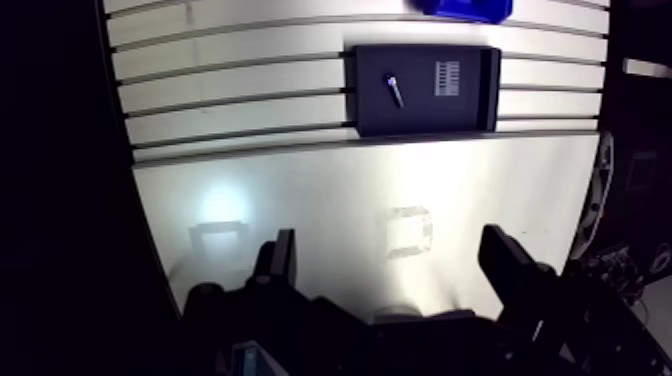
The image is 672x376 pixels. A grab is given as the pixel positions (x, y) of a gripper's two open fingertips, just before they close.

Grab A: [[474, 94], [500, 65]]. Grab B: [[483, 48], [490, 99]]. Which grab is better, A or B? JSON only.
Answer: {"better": "A", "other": "too_narrow"}

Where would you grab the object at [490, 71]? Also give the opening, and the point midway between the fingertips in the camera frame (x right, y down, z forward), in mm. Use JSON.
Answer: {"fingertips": [[469, 71], [504, 82]], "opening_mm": 62, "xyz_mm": [242, -168, 506]}

